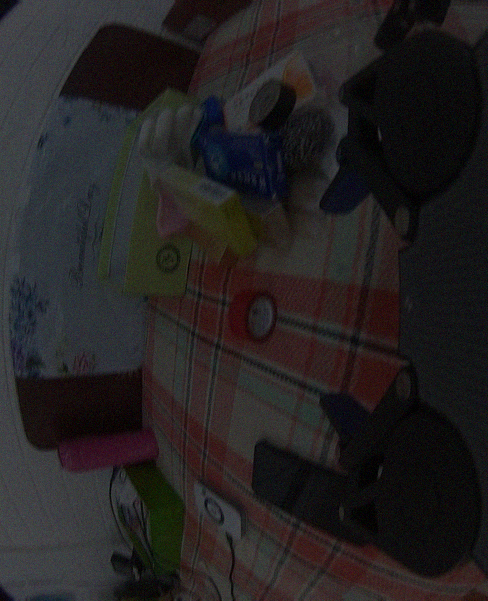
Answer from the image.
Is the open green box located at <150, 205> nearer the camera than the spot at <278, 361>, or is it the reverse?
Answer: the spot at <278, 361>
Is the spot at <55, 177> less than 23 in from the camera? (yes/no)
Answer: yes
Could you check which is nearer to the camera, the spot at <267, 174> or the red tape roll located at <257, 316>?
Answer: the spot at <267, 174>
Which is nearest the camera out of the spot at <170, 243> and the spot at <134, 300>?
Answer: the spot at <170, 243>
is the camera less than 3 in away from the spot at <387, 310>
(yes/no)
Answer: no
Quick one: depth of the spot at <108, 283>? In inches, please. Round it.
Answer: 14 in
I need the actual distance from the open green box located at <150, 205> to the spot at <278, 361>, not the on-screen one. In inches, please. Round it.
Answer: 9 in
